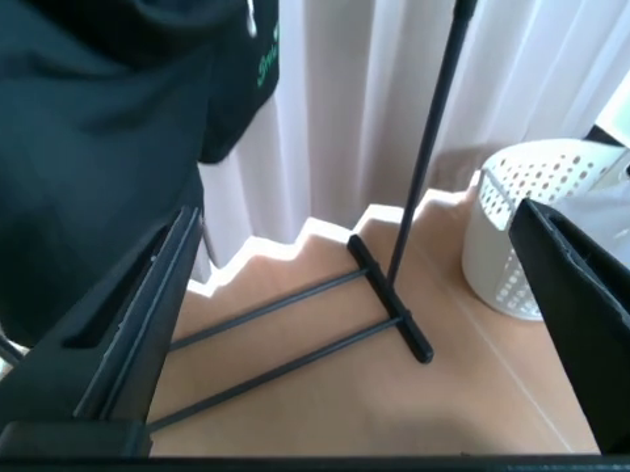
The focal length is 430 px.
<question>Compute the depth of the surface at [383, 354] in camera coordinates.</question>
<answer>104.7 cm</answer>
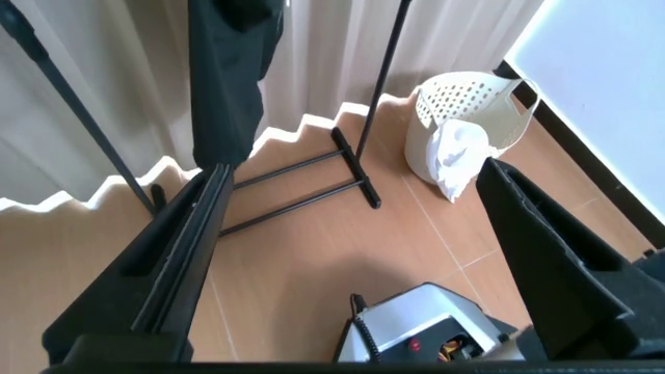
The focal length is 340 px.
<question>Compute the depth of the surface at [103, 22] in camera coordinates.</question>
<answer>76.6 cm</answer>
